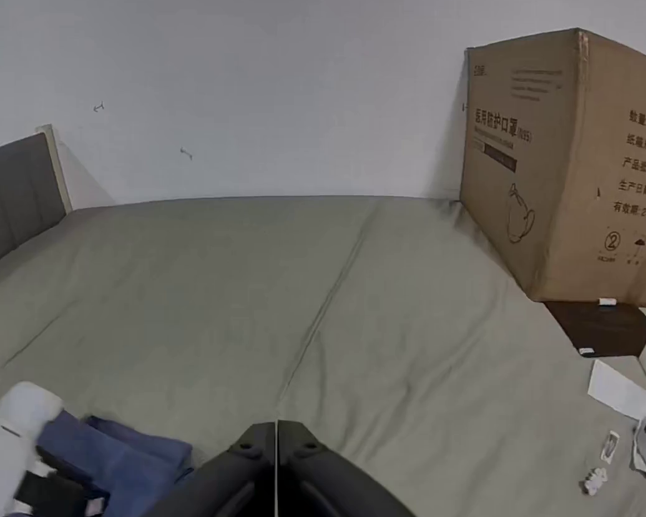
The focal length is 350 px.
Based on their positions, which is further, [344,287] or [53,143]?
[53,143]

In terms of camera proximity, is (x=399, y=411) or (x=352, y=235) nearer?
(x=399, y=411)

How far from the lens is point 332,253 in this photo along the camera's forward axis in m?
0.783

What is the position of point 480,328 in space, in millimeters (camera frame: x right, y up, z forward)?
(262, -110, 547)

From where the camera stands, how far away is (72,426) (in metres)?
0.335

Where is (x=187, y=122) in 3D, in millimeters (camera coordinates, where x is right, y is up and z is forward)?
(-444, 467, 1084)

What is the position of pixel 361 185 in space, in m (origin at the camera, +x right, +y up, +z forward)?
(0.129, 0.241, 1.165)

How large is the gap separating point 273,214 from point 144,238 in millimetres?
372

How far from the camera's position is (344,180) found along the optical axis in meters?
1.159

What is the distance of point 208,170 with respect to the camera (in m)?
1.159

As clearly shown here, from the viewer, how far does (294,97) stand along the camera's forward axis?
1.045 meters

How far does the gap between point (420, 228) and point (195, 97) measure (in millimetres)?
816

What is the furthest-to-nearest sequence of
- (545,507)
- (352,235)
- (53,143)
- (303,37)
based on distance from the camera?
(53,143)
(303,37)
(352,235)
(545,507)

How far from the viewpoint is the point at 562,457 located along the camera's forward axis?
0.324 metres

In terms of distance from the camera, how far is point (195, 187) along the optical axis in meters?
1.188

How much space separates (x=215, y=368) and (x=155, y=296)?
25.2cm

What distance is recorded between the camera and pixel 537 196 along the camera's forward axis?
2.044 feet

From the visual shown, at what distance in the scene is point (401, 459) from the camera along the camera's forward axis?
0.344 meters

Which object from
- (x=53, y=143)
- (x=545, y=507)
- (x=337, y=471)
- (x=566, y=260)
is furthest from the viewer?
(x=53, y=143)

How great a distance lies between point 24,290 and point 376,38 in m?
1.199

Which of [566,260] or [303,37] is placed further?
[303,37]

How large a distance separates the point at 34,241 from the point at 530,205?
1.428m

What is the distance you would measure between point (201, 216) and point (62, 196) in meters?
0.709
